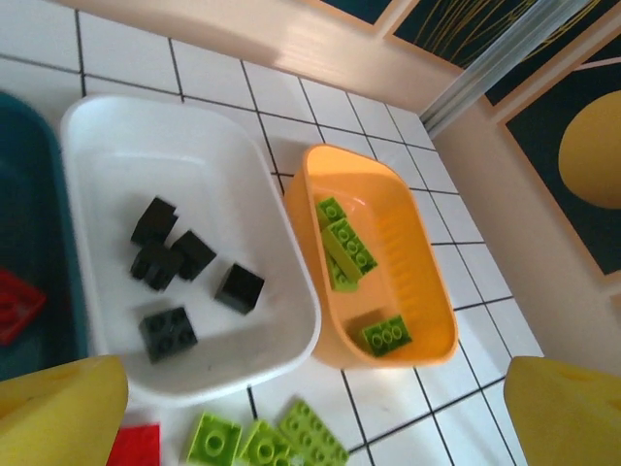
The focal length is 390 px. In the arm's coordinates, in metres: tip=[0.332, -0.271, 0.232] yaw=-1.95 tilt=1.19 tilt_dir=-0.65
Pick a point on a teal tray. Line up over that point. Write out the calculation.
Teal tray: pixel (24, 194)
Spot straight below the gripper: (125, 461)
Offset right in the image ≈ -0.117 m
Offset up in the image ≈ 0.167 m
Image right, in the arm's axes = (cos(yaw), sin(yaw)) = (cos(-1.95), sin(-1.95)) = (-0.370, -0.929)
Image up, in the arm's axes = (-sin(yaw), cos(yaw)) = (0.929, -0.370)
Move = offset right · image right + offset up · image up = -0.117 · (-0.370, -0.929) + 0.167 · (0.929, -0.370) = (0.198, 0.047) m
New position = tip + move = (0.332, -0.271) + (0.198, 0.047) = (0.530, -0.224) m
Distance to move = √(0.198² + 0.047²) = 0.204 m
Already lined up (within 0.02 m)? 0.204 ≥ 0.02, so no
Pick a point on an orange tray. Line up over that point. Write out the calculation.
Orange tray: pixel (427, 291)
Spot straight below the gripper: (125, 461)
Offset right in the image ≈ 0.265 m
Offset up in the image ≈ 0.178 m
Image right, in the arm's axes = (cos(yaw), sin(yaw)) = (cos(-1.95), sin(-1.95)) = (-0.370, -0.929)
Image up, in the arm's axes = (-sin(yaw), cos(yaw)) = (0.929, -0.370)
Move = offset right · image right + offset up · image up = 0.265 · (-0.370, -0.929) + 0.178 · (0.929, -0.370) = (0.067, -0.312) m
New position = tip + move = (0.332, -0.271) + (0.067, -0.312) = (0.399, -0.583) m
Distance to move = √(0.067² + (-0.312)²) = 0.319 m
Already lined up (within 0.02 m)? 0.319 ≥ 0.02, so no
